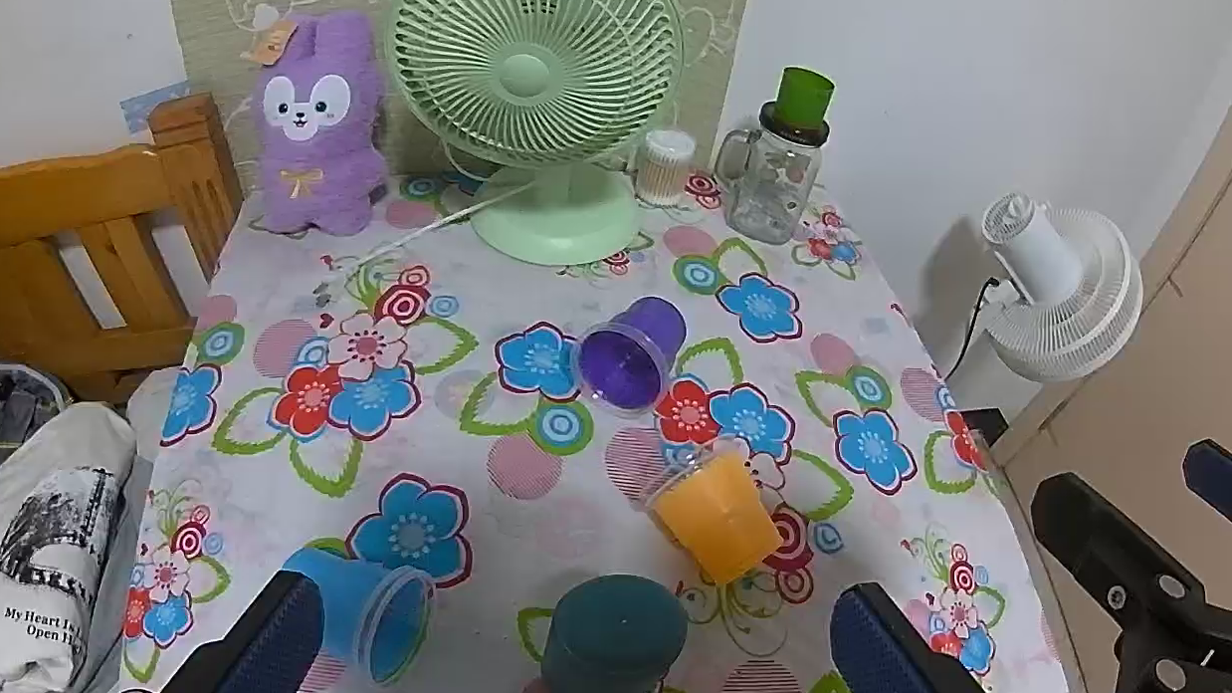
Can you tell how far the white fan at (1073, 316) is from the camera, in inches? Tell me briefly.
Estimated at 25.2 in.

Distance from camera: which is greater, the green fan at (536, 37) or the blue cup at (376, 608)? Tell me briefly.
The farther one is the green fan.

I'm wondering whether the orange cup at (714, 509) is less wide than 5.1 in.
Yes

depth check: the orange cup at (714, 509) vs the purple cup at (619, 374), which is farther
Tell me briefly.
Probably the purple cup.

